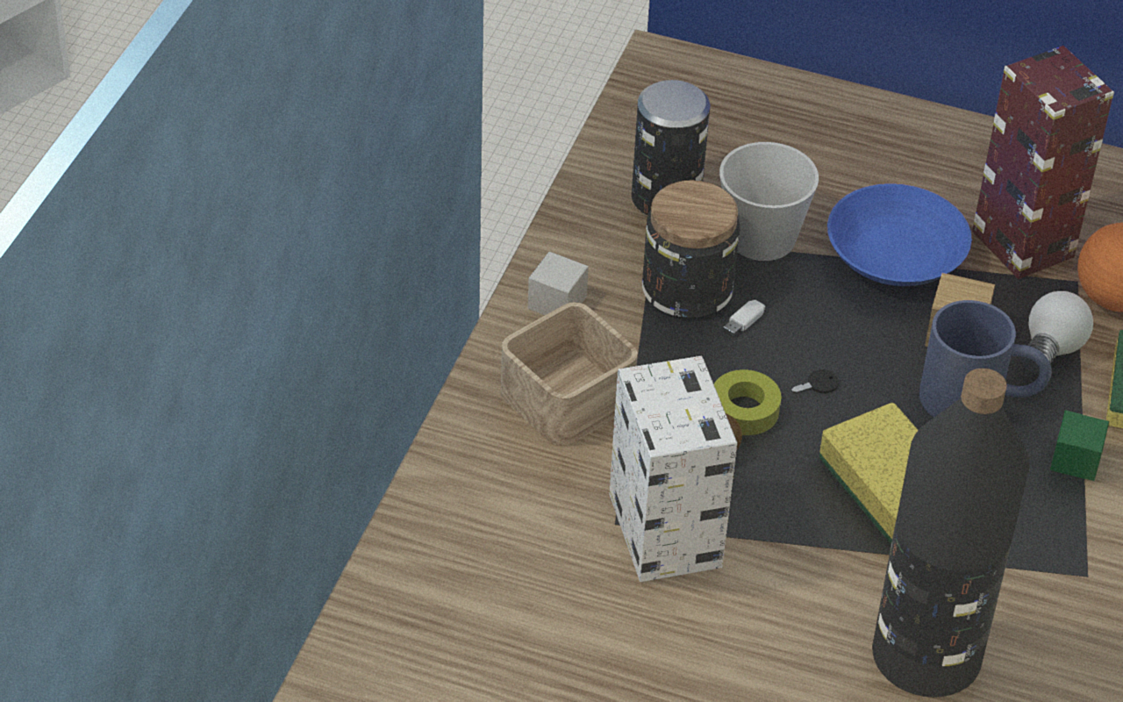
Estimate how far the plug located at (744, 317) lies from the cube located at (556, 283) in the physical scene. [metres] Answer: 0.17 m
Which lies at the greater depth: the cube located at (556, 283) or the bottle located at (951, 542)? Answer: The cube
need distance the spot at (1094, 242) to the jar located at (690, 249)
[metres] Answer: 0.37 m
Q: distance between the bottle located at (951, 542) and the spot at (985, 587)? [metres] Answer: 0.07 m
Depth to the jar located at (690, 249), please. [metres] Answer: 2.25 m
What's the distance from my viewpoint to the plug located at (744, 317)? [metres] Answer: 2.30 m
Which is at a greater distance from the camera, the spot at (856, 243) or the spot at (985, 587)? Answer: The spot at (856, 243)
